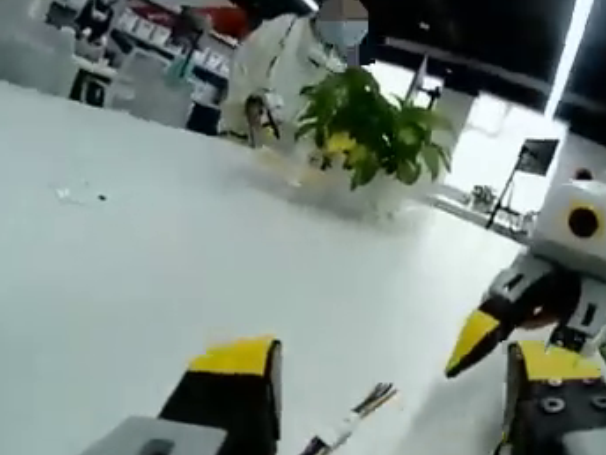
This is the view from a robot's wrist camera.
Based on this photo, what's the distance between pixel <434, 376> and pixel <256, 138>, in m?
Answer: 1.362 m
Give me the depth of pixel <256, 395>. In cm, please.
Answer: 8.6 cm
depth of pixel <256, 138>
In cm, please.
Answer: 151.2 cm
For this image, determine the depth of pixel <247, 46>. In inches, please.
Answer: 59.8 in
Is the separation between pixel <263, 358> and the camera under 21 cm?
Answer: yep
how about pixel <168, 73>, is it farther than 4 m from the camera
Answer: nope
